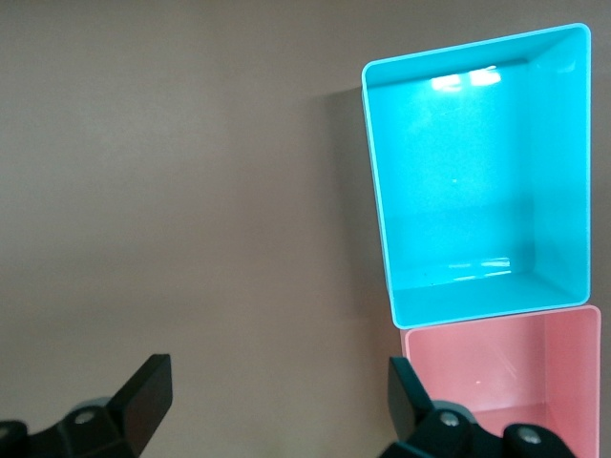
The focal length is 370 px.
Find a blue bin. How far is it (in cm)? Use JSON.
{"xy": [478, 126], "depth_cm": 50.4}
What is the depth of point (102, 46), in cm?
49.7
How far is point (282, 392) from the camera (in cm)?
60.5
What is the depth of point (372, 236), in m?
0.542
